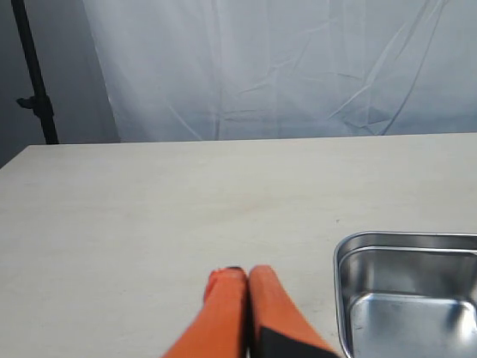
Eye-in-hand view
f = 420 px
sideways move to the lunch box at pixel [340, 258] = 7.8 centimeters right
the lunch box at pixel [340, 258] along-axis offset from the jaw tips = 20.1 centimeters
